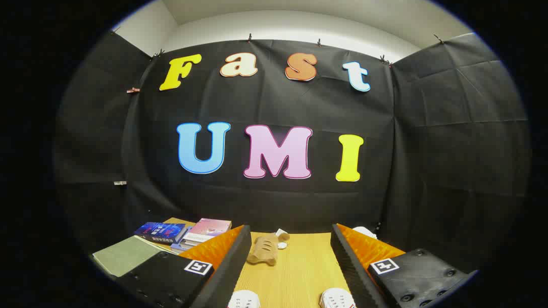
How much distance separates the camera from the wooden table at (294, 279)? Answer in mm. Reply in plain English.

The distance between the lens and the wooden table at (294, 279) is 384 mm.

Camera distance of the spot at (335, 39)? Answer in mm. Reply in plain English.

From the lens, the spot at (335, 39) is about 1033 mm away.

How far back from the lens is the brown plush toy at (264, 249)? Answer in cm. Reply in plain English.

The distance from the camera to the brown plush toy at (264, 249) is 52.3 cm.

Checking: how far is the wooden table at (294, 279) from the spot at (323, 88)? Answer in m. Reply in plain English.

The real-world distance between the wooden table at (294, 279) and the spot at (323, 88) is approximately 1.119 m.

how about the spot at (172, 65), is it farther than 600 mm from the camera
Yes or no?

yes

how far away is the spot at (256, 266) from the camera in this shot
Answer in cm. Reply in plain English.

The range from the camera to the spot at (256, 266) is 47.1 cm.

